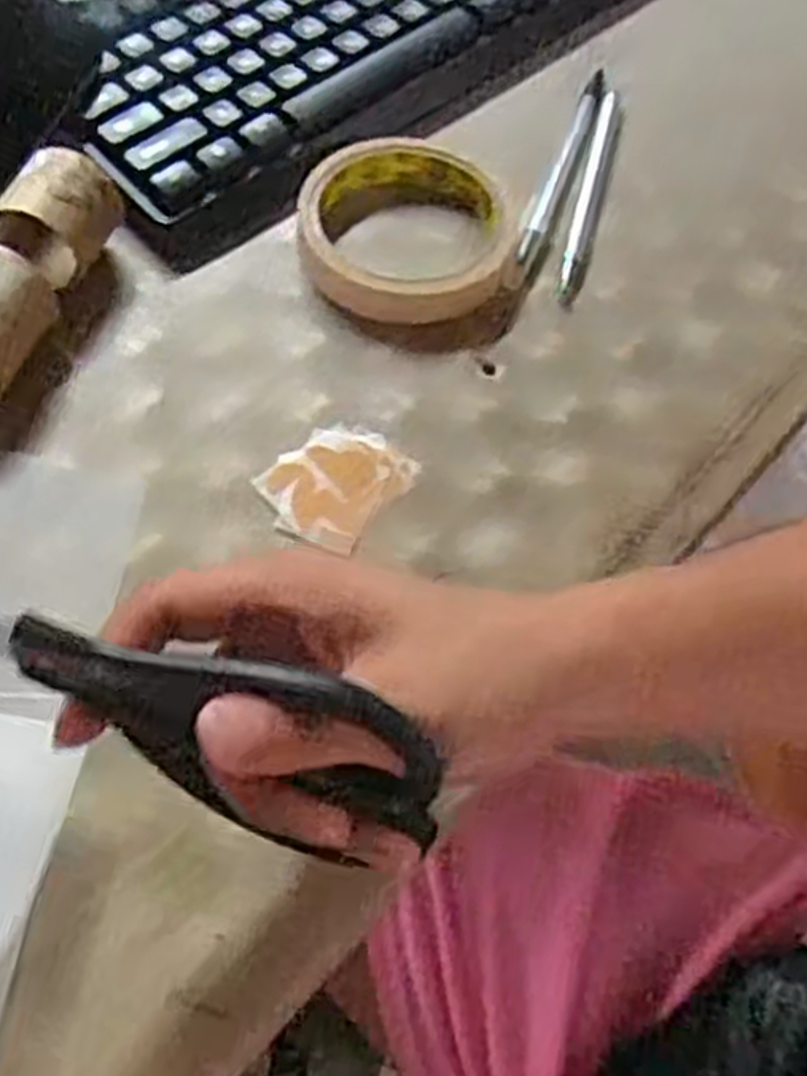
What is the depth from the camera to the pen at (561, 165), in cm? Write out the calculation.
Opposite edges: (602, 68), (519, 279)
Physical span parallel to the image plane ~ 10.5 cm
Apparent span = sqrt((602 - 519)**2 + (279 - 68)**2) = 227 px
Focal length ~ 1130 px
Distance from the camera = focal length * physical span / apparent span = 1130 * 10.5 / 227 = 52.3 cm
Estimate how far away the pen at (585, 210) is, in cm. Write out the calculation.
Opposite edges: (618, 89), (563, 306)
Physical span parallel to the image plane ~ 10.1 cm
Apparent span = sqrt((618 - 563)**2 + (306 - 89)**2) = 224 px
Distance from the camera = focal length * physical span / apparent span = 1130 * 10.1 / 224 = 51.0 cm
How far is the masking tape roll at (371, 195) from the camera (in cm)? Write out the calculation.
Opposite edges: (295, 235), (515, 235)
Physical span parallel to the image plane ~ 9.6 cm
Apparent span = 515 - 295 = 220 px
Distance from the camera = focal length * physical span / apparent span = 1130 * 9.6 / 220 = 49.3 cm
